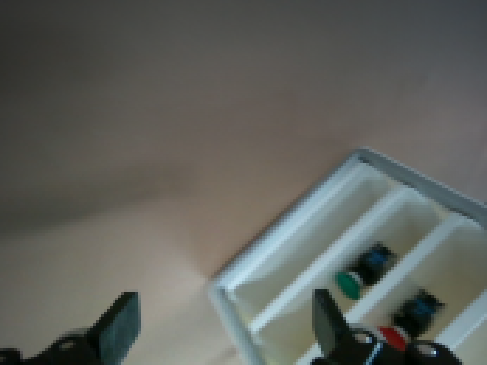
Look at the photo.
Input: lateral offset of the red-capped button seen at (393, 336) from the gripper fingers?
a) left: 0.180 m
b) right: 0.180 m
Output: b) right: 0.180 m
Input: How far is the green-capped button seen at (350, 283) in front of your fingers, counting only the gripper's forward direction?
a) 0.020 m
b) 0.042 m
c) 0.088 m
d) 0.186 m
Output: d) 0.186 m
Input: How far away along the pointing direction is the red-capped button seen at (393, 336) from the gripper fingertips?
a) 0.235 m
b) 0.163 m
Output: b) 0.163 m
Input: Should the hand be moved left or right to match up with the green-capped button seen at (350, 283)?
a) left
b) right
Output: b) right
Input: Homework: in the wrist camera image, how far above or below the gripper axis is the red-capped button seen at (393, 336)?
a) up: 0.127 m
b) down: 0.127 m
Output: b) down: 0.127 m
